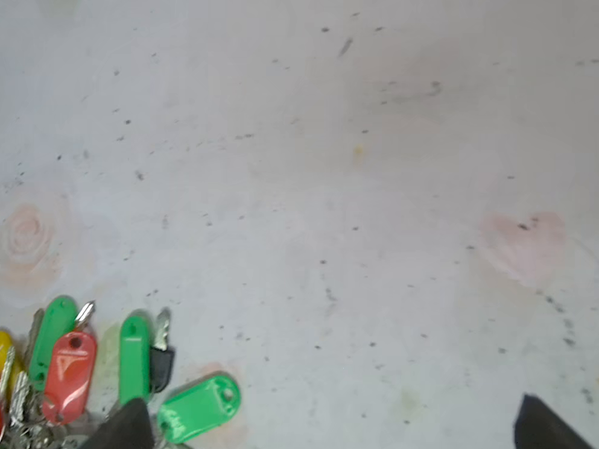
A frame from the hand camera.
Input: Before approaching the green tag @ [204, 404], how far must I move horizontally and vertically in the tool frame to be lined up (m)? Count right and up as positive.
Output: (-0.064, -0.103)
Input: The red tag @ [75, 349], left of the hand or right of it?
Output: left
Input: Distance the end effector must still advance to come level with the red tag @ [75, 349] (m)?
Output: 0.108
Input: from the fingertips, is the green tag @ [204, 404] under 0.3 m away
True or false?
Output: true
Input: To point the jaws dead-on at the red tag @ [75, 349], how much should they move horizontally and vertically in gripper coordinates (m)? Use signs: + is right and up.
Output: (-0.144, -0.094)
